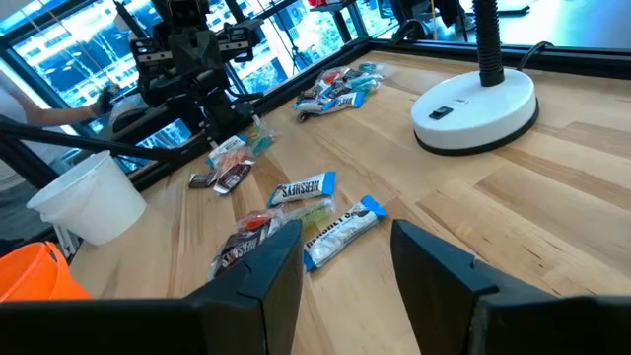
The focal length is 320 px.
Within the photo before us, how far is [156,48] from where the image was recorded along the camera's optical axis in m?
0.503

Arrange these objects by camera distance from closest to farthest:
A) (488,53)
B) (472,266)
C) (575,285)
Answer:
(472,266) → (575,285) → (488,53)

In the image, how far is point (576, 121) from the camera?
291 mm

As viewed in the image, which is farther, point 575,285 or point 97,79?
point 97,79

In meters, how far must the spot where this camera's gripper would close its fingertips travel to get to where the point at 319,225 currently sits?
0.227

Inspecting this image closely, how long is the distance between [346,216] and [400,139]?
14.6cm

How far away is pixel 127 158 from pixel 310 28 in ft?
10.105

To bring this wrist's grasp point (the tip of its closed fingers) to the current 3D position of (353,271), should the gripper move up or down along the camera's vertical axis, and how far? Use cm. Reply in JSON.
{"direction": "down", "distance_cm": 6.0}

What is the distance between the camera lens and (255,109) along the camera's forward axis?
0.725m

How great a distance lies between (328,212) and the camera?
0.344m

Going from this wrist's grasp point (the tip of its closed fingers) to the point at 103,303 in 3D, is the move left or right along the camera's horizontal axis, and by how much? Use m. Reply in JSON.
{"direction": "left", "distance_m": 0.035}

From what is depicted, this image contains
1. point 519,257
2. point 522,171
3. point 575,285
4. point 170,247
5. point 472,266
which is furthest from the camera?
point 170,247

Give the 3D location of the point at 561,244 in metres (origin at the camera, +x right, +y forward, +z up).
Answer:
(0.162, 0.212, -0.044)

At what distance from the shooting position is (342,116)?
528 mm

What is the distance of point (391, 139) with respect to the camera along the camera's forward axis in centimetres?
40.7

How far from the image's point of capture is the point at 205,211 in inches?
18.94

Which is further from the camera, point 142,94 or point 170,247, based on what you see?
point 142,94

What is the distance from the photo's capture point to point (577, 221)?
0.219m

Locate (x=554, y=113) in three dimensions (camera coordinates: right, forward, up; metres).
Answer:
(0.231, 0.311, 0.064)

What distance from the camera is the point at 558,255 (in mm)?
207

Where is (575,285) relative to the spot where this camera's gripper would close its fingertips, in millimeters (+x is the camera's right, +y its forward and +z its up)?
(143, 81, -46)

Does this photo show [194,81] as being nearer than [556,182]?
No

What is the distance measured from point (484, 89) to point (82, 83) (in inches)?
153.14

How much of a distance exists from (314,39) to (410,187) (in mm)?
3474

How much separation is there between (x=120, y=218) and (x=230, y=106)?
1.012 feet

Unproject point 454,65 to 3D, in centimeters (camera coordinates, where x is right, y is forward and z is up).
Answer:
(20.9, 49.5, 17.6)

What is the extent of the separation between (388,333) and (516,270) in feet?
0.314
